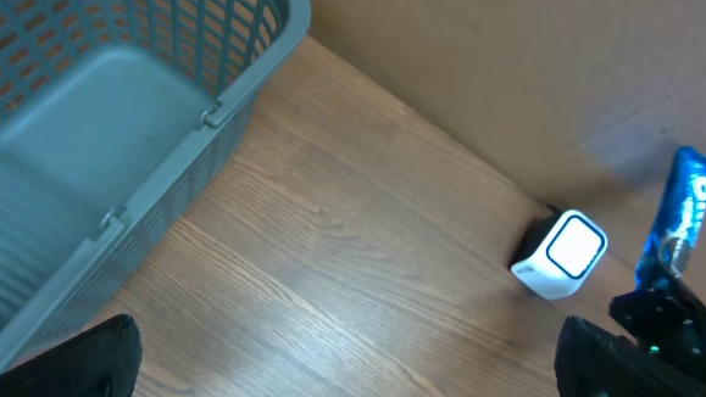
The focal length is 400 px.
Which is the more faraway one, the spot at pixel (617, 71) or the scanner at (561, 255)?
Answer: The scanner at (561, 255)
From the spot at pixel (1, 266), how far is the scanner at (561, 255)? (Unit: cm) No need to be exact.
Answer: 74 cm
how far apart the spot at pixel (263, 396) and the spot at pixel (617, 71)
(Unit: cm) No need to be exact.
Answer: 59 cm
Determine whether the spot at pixel (604, 277) is positioned farther from the camera than the spot at pixel (37, 175). Reply YES or NO.
Answer: YES
how far away is the spot at pixel (263, 396) from the camera in this shot
(Unit: cm) No need to be exact.
Answer: 49 cm
Tell me the distance from the camera to the spot at pixel (522, 119). (Unit: cm) No need to be exact.
Answer: 61 cm
